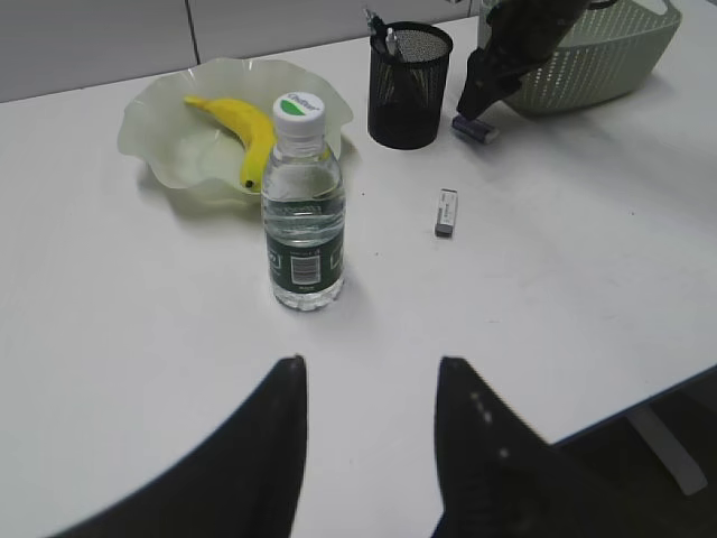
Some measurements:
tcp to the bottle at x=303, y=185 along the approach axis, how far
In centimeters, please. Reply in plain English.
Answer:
The bottle at x=303, y=185 is 23.9 cm ahead.
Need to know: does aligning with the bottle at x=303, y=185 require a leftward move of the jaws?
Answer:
yep
